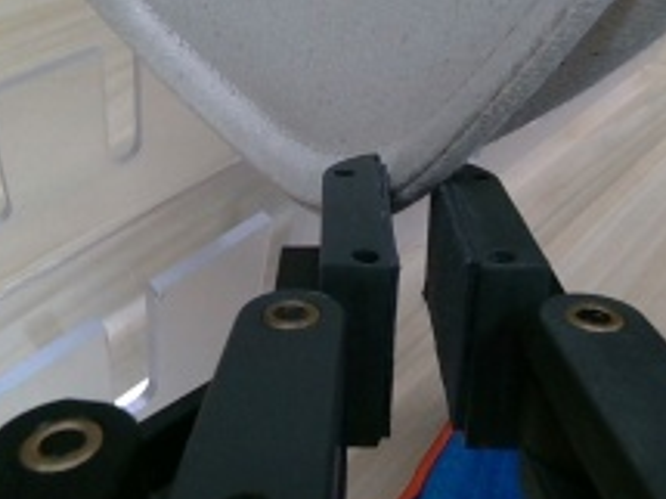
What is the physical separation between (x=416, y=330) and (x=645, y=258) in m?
0.09

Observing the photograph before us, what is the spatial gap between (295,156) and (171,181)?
0.285ft

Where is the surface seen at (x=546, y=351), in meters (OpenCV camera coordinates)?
(0.023, 0.011, 0.072)

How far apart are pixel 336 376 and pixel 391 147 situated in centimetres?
6.5

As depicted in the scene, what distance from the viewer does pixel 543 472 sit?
0.253 feet

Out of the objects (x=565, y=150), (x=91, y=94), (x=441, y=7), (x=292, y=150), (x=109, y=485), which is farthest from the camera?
(x=565, y=150)

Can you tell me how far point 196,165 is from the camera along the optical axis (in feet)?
0.73

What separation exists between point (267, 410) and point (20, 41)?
0.24 meters

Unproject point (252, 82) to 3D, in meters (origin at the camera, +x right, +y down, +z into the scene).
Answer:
(-0.018, -0.038, 0.151)

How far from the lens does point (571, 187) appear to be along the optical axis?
24.9cm

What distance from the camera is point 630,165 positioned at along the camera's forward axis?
0.857 ft

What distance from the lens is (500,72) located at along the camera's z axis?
3.59 inches

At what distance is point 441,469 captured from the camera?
138 mm

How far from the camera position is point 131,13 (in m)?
0.16

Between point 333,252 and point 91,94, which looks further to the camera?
point 91,94

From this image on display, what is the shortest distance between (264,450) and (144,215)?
168 mm

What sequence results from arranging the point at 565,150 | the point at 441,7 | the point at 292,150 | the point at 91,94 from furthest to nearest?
the point at 565,150, the point at 91,94, the point at 292,150, the point at 441,7

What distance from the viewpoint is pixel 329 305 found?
0.08 meters

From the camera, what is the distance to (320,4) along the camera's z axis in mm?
139

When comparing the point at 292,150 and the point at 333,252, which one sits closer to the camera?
the point at 333,252

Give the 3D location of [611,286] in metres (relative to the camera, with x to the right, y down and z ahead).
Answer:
(0.095, 0.013, 0.225)

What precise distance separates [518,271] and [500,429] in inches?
0.81

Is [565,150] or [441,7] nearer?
[441,7]
